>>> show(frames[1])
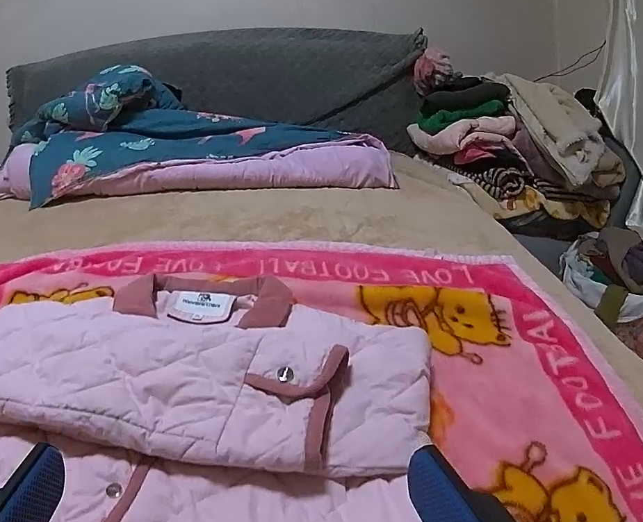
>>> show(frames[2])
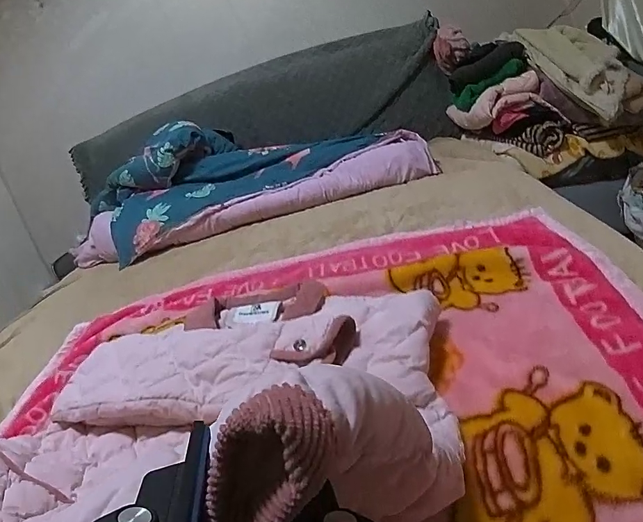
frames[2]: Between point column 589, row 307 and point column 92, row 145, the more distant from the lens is point column 92, row 145.
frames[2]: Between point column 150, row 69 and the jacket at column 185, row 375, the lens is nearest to the jacket at column 185, row 375.
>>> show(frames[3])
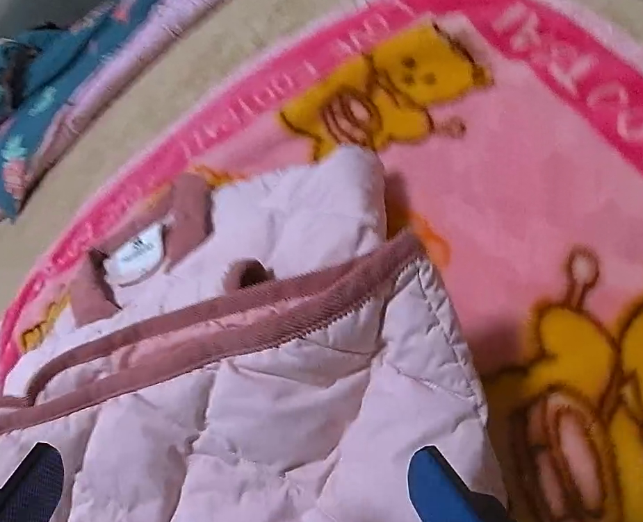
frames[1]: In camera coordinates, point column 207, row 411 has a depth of 315 millimetres.
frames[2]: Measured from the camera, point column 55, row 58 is 2153 millimetres away.
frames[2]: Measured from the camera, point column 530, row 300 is 532 millimetres away.
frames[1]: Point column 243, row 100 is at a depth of 1909 millimetres.
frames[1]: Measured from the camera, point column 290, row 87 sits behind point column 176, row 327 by 1508 millimetres.
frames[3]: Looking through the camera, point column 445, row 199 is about 318 millimetres away.
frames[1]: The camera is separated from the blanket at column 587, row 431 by 389 millimetres.
